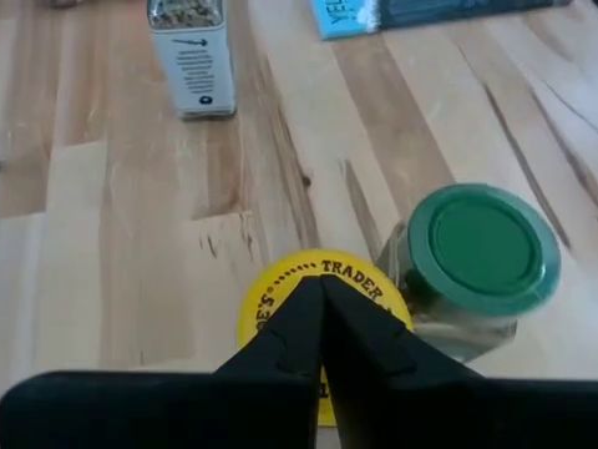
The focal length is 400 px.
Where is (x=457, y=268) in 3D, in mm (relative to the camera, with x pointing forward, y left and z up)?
(124, -47, -13)

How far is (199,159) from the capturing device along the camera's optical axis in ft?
0.899

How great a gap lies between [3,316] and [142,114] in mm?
164

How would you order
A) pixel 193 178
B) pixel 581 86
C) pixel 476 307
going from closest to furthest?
pixel 476 307, pixel 193 178, pixel 581 86

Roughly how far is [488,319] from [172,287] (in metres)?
0.169

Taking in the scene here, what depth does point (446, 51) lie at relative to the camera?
33.3 cm

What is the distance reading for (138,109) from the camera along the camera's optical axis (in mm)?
295

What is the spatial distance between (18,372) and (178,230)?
0.116 metres

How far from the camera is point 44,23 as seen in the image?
34.3 centimetres

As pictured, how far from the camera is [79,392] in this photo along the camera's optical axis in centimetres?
3.3

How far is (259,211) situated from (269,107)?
8.9cm

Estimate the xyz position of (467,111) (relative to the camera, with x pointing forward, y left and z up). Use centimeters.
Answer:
(30.1, -12.2, 8.2)

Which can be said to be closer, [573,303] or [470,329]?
[470,329]

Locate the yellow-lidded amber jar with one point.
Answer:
(293,276)

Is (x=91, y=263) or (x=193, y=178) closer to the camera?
(x=91, y=263)

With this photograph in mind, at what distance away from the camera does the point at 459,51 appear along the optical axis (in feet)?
1.092

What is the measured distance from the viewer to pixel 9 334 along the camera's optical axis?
21.3cm

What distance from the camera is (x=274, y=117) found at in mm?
294

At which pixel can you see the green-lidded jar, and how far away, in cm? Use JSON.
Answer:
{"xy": [480, 251], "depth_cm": 12.7}
